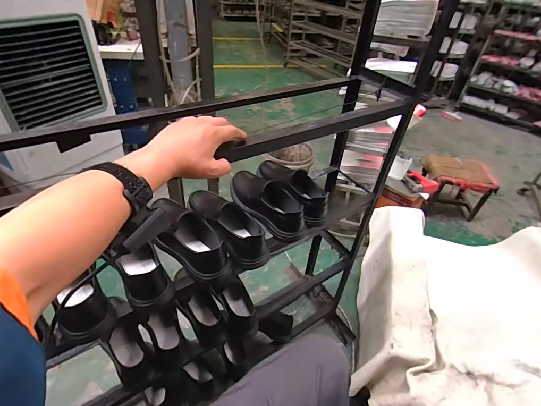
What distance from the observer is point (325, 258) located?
158.2cm

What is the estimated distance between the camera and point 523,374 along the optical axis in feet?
2.93

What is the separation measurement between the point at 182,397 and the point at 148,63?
110.8 centimetres

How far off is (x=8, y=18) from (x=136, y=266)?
138.6 centimetres

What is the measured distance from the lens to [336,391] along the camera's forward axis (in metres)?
0.46

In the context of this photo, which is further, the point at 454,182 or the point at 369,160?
the point at 454,182

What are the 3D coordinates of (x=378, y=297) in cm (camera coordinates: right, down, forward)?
(41.3, 36.0, 116.6)

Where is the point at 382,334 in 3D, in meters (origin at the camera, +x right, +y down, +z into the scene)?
(0.375, 0.441, 1.025)

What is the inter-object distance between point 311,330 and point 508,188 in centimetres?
185.8

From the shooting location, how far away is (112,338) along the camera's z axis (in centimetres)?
80.2

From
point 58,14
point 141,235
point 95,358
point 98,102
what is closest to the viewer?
point 141,235

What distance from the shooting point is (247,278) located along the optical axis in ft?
5.08

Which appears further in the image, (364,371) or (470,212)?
(470,212)

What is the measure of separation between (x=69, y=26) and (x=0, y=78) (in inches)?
16.00

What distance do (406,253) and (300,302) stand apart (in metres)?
0.51

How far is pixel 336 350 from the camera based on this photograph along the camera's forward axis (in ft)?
1.64

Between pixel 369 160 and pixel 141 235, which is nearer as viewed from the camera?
pixel 141 235

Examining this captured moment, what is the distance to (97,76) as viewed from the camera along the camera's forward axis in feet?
5.50

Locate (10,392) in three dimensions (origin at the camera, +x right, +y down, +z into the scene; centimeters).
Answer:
(-13.2, 9.7, 15.5)

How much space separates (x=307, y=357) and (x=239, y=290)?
0.50m

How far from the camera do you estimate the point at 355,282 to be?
1.49 m

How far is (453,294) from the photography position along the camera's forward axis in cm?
146.1

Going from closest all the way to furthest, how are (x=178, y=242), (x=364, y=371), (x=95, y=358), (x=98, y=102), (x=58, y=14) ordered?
(x=178, y=242) < (x=364, y=371) < (x=95, y=358) < (x=58, y=14) < (x=98, y=102)
